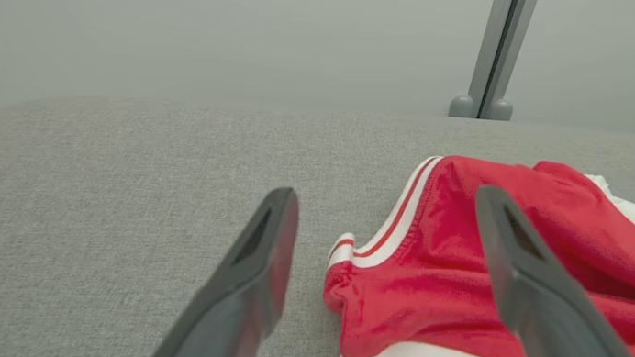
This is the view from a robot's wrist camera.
Question: What's the distance to the shirt at (454, 276) from the camera position in cm?
Answer: 21.7 cm.

Question: Of the point at (154, 333) and the point at (272, 275), which sits deeper in the scene?
Answer: The point at (154, 333).

Question: How far back from the lens is the point at (104, 1) in cm?
Answer: 68.0 cm.

Question: nearer the camera? the point at (374, 94) or the point at (14, 199)
Answer: The point at (14, 199).

